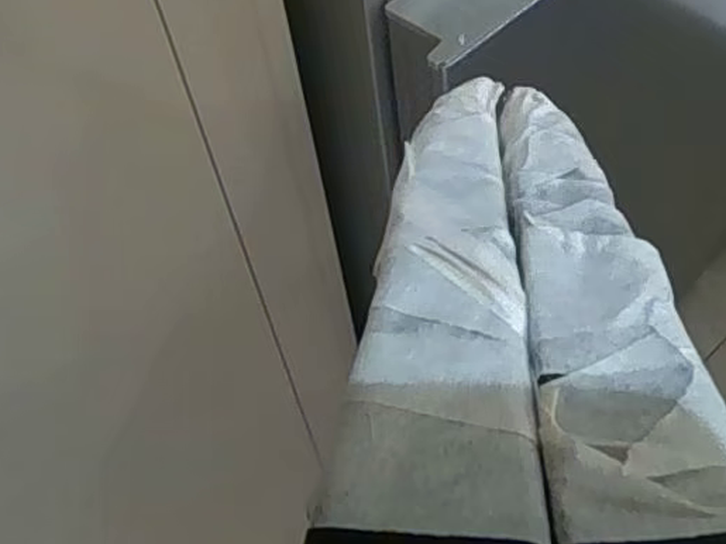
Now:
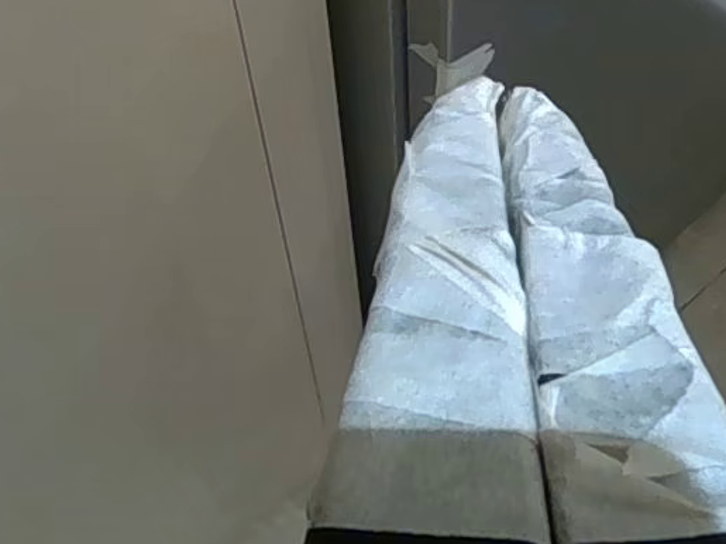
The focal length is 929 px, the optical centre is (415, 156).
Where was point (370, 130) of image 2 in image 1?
[366, 237]
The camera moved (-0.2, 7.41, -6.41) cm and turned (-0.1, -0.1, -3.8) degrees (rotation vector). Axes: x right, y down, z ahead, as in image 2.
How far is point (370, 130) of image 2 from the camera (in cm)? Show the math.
Match in image 1: (366, 237)
Lens distortion: small
With the camera's turn undone = (366, 237) rotated by (0.1, 0.1, 3.8) degrees = (362, 232)
Parallax in y = 232 - 130 = 102 px
Pixels from centre = 232 - 156 = 76 px
Depth = (focal length * move down - pixels from centre * move ahead) / parallax = (929 * 7.41 - 76 * (-6.41)) / 102 = (6883.89 - (-487.16)) / 102 = 7371.05 / 102 = 72.3 cm
